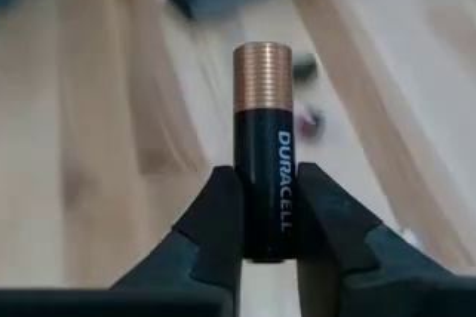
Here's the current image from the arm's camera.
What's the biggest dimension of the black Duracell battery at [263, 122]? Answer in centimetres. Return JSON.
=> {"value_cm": 4.8}
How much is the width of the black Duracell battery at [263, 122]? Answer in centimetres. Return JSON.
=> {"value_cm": 1.3}
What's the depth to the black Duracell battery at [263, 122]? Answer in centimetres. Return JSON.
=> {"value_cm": 10.3}
